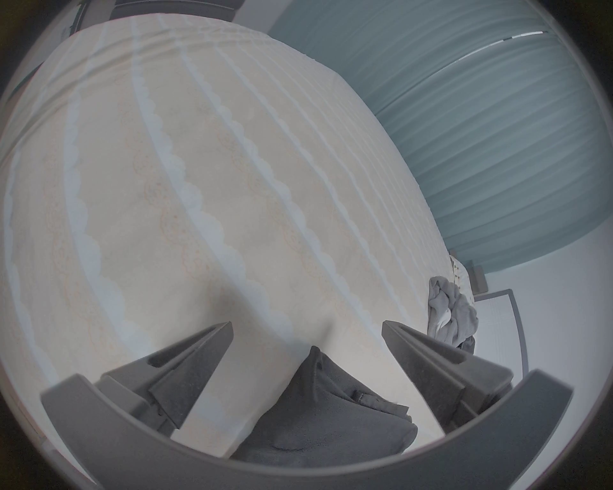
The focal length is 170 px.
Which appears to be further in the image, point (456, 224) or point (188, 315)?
point (456, 224)

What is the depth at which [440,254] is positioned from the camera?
67.9 centimetres

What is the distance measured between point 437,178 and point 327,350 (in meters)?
1.491

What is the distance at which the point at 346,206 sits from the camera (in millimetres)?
219

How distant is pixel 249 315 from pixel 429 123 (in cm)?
154.5

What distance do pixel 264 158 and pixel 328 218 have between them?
95 millimetres

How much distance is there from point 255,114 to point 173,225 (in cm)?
16.9

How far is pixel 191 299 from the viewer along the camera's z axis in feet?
0.284

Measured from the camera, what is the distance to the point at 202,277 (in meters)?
0.094

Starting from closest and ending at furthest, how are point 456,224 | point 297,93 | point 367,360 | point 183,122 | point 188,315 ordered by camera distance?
1. point 188,315
2. point 183,122
3. point 367,360
4. point 297,93
5. point 456,224

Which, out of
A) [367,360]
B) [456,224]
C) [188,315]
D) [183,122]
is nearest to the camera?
[188,315]

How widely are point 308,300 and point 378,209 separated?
9.18 inches

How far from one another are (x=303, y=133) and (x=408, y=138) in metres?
1.313

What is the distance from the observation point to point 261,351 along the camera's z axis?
0.334 feet

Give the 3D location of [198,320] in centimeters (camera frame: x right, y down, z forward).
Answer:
(-6.5, 4.6, 8.5)

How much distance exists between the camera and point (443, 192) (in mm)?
1051

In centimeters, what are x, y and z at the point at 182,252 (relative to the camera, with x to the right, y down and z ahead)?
(-7.7, 0.5, 9.1)

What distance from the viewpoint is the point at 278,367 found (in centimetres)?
10.5

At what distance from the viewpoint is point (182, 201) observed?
0.098 meters

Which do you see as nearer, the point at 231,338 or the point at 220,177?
the point at 231,338

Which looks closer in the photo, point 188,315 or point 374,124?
point 188,315

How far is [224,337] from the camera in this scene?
0.263 feet

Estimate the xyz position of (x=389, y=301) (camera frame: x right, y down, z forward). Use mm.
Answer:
(124, 84, 222)
